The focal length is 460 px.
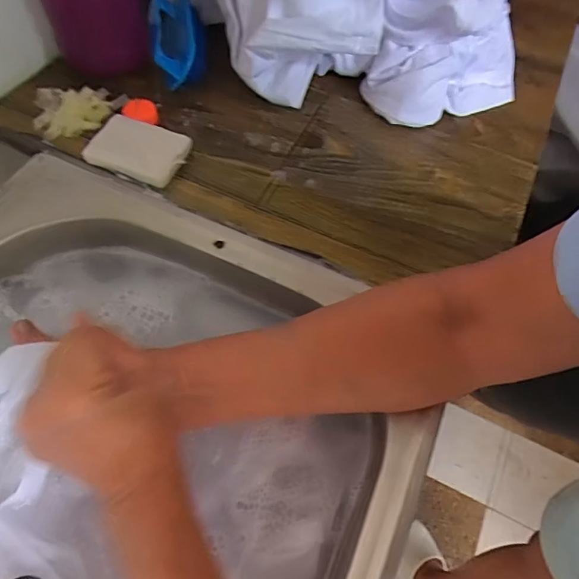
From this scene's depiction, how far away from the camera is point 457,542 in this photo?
3.373 feet

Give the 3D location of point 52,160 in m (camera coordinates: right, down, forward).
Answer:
(-0.215, -0.117, 0.420)

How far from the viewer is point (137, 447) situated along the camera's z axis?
25.5 cm

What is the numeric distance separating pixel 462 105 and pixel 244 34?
0.761 feet

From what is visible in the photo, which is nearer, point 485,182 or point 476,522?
point 485,182

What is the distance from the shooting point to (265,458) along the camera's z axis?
339 millimetres

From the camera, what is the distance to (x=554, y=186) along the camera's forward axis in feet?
3.414

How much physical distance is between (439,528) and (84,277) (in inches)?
38.58

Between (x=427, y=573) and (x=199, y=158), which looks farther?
(x=427, y=573)

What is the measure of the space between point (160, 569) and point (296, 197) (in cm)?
29.8

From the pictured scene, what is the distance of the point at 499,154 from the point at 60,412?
0.444 meters

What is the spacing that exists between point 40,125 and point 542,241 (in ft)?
1.423

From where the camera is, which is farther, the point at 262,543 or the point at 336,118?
the point at 336,118

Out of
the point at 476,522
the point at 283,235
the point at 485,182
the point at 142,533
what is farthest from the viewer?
the point at 476,522

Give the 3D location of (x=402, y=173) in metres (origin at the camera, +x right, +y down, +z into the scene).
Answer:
(0.106, -0.109, 0.438)

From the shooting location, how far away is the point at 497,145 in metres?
0.469

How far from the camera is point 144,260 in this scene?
422mm

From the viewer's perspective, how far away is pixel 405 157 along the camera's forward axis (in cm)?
44.7

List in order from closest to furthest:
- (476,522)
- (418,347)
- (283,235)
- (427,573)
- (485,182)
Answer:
(418,347) < (283,235) < (485,182) < (427,573) < (476,522)

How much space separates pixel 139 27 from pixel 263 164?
19.1cm

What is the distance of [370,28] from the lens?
406 mm

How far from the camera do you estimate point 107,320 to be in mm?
384

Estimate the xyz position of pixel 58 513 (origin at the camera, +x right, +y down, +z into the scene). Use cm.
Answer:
(-15.8, 15.3, 31.6)
